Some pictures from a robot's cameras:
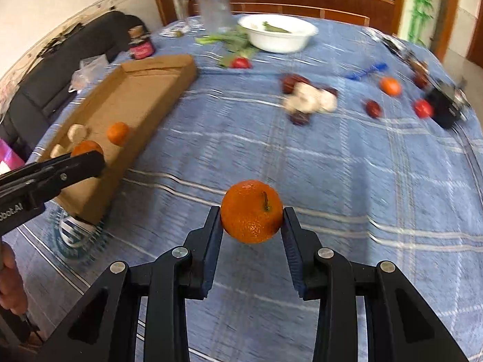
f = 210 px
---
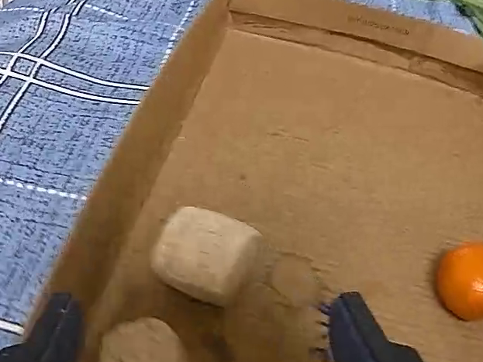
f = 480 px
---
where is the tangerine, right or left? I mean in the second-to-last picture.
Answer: left
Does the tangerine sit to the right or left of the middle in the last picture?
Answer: right
